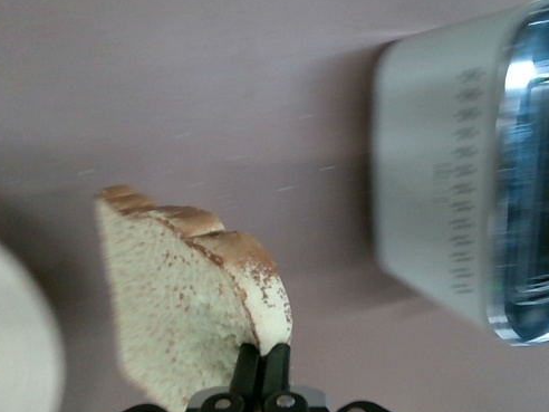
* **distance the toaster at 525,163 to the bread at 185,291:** 24 centimetres
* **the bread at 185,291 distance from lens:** 16 centimetres
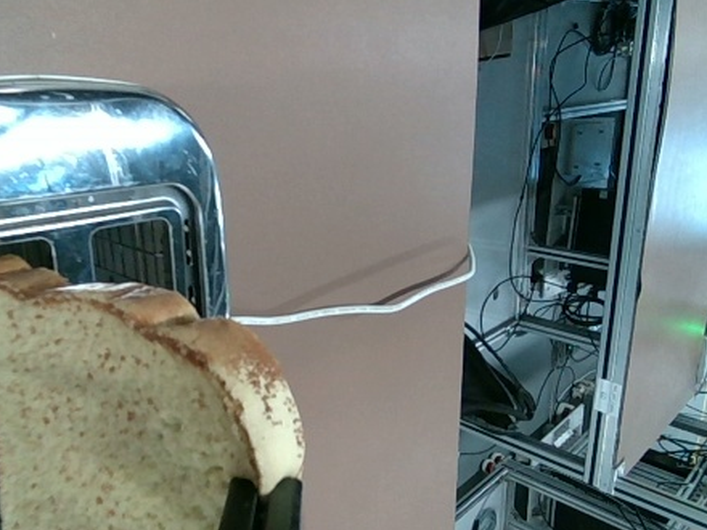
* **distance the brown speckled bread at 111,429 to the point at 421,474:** 70 centimetres
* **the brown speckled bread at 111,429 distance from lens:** 17 centimetres
